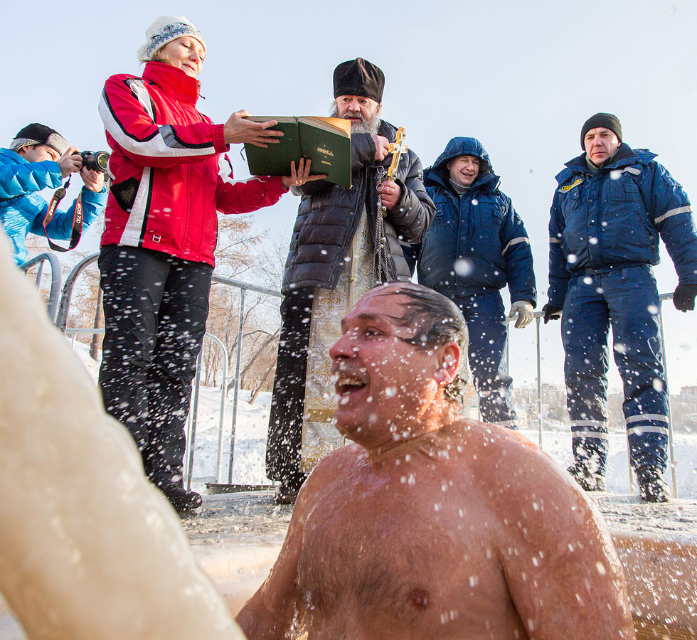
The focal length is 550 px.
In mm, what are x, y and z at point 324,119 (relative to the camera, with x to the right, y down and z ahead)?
(-129, -1084, 3000)

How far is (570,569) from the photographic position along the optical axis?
112cm

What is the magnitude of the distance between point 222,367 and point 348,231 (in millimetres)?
3068

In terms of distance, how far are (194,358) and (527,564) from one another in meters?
2.23

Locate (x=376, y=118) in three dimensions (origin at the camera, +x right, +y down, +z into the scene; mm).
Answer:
(194, -1390, 3818)

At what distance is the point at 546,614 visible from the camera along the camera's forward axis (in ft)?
3.67

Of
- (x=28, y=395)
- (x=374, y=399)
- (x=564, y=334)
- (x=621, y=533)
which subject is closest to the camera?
(x=28, y=395)

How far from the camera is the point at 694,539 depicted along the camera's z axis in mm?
2191

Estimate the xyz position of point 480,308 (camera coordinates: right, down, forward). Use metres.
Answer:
(1.08, -0.10, 4.52)

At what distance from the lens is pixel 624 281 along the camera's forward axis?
4.12 m

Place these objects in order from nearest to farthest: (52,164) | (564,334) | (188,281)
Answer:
1. (188,281)
2. (52,164)
3. (564,334)

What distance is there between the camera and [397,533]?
4.27 feet

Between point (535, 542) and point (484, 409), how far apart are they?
3323mm

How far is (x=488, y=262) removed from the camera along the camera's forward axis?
4.64m

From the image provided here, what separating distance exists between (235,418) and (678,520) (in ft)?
11.9

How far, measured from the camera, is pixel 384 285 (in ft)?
5.63

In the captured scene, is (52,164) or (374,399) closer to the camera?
(374,399)

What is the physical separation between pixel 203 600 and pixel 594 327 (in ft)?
14.5

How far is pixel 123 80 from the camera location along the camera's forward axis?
2975mm

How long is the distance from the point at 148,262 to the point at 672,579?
8.71 feet

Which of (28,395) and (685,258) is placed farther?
(685,258)

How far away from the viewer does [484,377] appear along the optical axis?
438 cm
